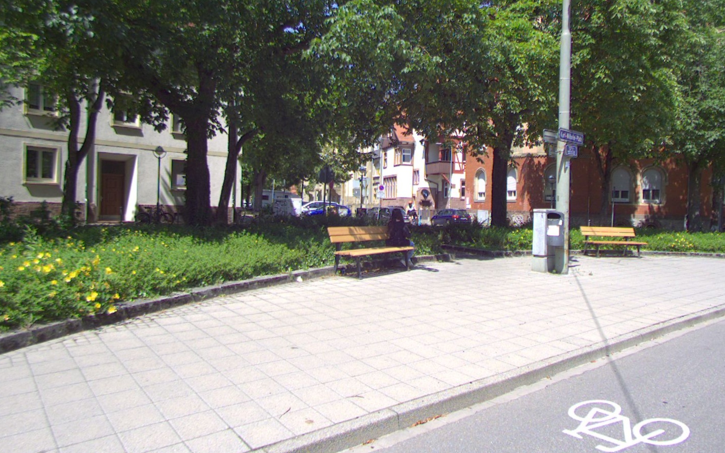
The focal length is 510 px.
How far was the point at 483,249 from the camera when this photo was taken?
45.6 ft

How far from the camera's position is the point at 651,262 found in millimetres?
13428

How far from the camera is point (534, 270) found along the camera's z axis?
1074 cm

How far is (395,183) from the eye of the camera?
204 ft

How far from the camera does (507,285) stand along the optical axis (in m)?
8.66

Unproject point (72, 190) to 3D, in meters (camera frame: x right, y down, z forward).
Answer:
(-13.78, -1.68, 24.24)

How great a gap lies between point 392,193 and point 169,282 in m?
57.3

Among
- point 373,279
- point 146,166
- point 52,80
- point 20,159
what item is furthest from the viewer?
point 146,166

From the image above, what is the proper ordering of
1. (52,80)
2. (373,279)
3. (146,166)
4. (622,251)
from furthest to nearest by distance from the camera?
(146,166) > (622,251) > (52,80) > (373,279)

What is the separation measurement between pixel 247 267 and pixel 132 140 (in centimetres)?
2173

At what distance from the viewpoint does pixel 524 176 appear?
119 ft

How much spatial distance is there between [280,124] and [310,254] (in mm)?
8450

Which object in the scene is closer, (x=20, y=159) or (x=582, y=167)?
(x=20, y=159)

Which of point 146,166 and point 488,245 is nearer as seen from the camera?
point 488,245

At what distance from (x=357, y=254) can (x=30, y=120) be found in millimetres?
21066

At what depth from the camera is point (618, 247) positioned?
15.7 metres

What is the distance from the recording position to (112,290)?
5.66 metres

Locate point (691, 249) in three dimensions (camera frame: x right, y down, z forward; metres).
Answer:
(10.51, 0.73, 16.12)

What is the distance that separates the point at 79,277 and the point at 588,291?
7483mm

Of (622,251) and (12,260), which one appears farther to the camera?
(622,251)

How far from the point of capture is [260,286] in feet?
24.4

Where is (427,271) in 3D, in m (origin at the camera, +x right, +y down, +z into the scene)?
(1.25, 0.83, 9.74)

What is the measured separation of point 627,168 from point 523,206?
761cm
